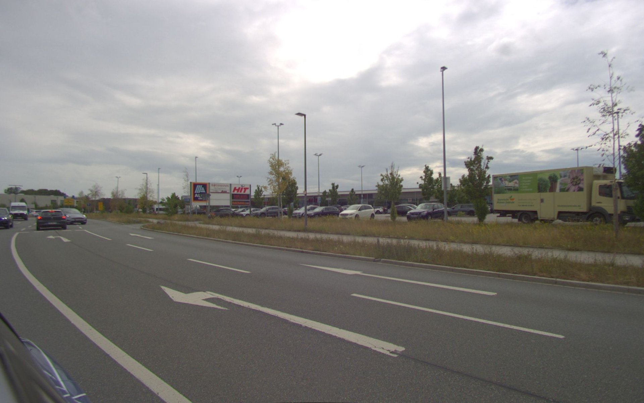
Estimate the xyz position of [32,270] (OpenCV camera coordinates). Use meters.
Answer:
(-6.89, 1.65, 8.10)

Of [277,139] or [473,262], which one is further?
[277,139]

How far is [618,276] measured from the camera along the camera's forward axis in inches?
270

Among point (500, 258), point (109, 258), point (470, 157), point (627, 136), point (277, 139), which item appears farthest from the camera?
point (277, 139)

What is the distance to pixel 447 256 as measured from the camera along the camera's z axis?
8906mm

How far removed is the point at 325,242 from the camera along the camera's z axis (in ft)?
46.3

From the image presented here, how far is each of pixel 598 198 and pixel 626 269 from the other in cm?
1393

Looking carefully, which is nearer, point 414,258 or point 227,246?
point 414,258

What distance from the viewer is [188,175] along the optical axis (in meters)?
44.3

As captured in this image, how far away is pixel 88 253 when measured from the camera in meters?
10.9

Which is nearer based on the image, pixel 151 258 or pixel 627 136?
pixel 151 258

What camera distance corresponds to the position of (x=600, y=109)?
12.5m

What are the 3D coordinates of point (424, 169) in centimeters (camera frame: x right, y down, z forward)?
(1268, -357, 3952)

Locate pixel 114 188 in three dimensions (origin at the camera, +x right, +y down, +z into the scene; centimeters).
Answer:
(-4461, -242, 7381)

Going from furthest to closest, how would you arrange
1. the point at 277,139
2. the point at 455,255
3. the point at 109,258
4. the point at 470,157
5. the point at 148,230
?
the point at 277,139, the point at 148,230, the point at 470,157, the point at 109,258, the point at 455,255

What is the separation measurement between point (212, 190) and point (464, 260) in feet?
123

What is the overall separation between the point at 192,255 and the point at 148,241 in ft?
21.0

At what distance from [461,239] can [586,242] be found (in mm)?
4125

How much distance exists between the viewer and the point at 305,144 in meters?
20.8

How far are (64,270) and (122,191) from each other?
76587 mm

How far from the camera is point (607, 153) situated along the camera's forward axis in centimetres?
1231

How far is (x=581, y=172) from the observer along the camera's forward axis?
749 inches

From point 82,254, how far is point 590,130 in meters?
18.5
